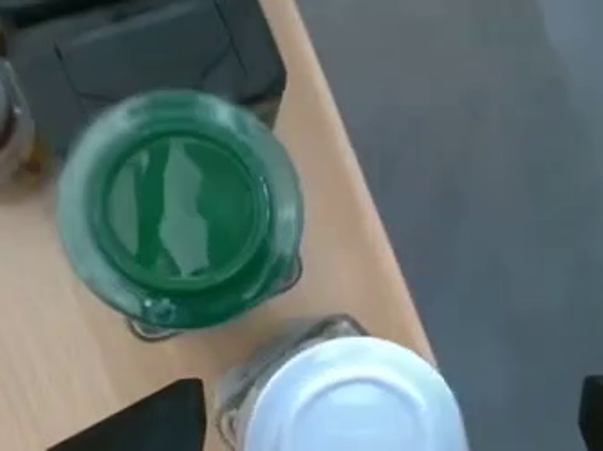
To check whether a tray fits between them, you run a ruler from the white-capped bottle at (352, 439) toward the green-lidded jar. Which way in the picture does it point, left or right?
Left

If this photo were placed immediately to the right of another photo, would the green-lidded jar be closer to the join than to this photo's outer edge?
Yes

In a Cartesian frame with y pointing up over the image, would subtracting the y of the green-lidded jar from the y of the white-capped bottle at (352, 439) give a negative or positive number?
Negative

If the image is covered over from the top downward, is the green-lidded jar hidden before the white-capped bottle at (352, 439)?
Yes

